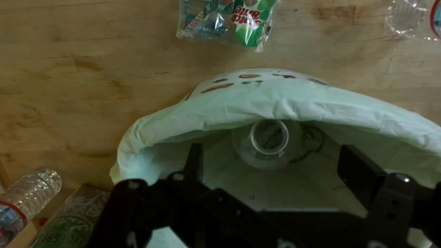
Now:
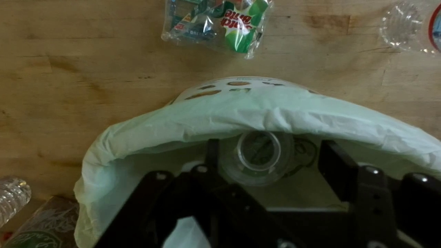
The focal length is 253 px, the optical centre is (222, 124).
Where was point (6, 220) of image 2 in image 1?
[42, 207]
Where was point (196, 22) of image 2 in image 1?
[208, 20]
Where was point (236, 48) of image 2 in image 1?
[246, 42]
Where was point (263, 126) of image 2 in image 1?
[273, 115]
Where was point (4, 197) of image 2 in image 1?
[39, 186]
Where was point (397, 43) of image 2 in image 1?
[403, 31]
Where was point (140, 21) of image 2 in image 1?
[156, 20]
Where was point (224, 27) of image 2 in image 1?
[235, 22]
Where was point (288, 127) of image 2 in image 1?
[295, 115]
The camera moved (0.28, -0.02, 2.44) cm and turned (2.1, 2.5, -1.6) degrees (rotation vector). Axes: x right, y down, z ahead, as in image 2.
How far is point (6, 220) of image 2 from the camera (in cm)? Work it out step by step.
Same point in image 1: (42, 207)
Lens distortion: small
Corrected for the turn = (42, 207) rotated by (-2.1, -2.5, 1.6) degrees = (20, 215)
Shift in x = 20 - 6 = 14 px
Pixels from centre = 20 - 222 = -202 px
Depth = (focal length × move right - pixels from centre × move ahead) / shift = (253 × 0.28 - (-202) × 2.44) / 14 = (70.84 - (-492.88)) / 14 = 563.72 / 14 = 40.3 cm
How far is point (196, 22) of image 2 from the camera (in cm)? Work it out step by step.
Same point in image 1: (208, 20)
Lens distortion: small
Corrected for the turn = (208, 20) rotated by (-2.1, -2.5, 1.6) degrees = (200, 30)
Shift in y = 30 - 22 = 8 px, too small to triangulate
Depth by eye ≈ 30.5 cm
